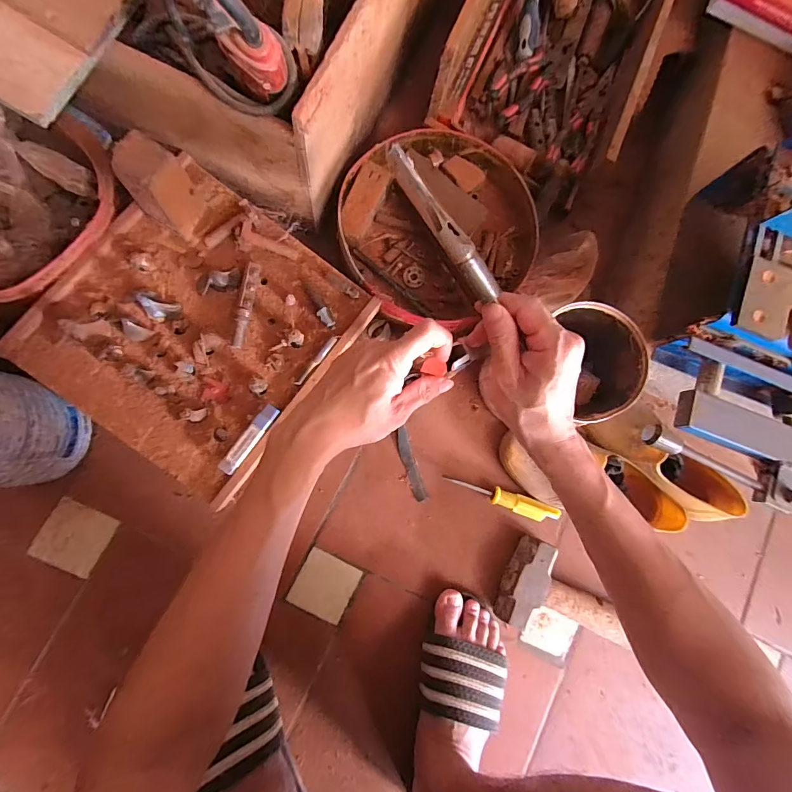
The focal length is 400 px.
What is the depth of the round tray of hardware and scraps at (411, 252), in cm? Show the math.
Edge pixels: (452, 129), (453, 333)
Actual size parallel to the image plane ≈ 28.0 cm
Size in pixels = √((453 − 452)² + (333 − 129)²) = 204 px
Depth = focal length × actual size ÷ size in pixels = 400 × 28.0 ÷ 204 = 54.9 cm
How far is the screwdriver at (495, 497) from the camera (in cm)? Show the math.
Edge pixels: (448, 477), (555, 520)
Actual size parallel to the image plane ≈ 15.8 cm
Size in pixels = √((555 − 448)² + (520 − 477)²) = 115 px
Depth = focal length × actual size ÷ size in pixels = 400 × 15.8 ÷ 115 = 55.0 cm
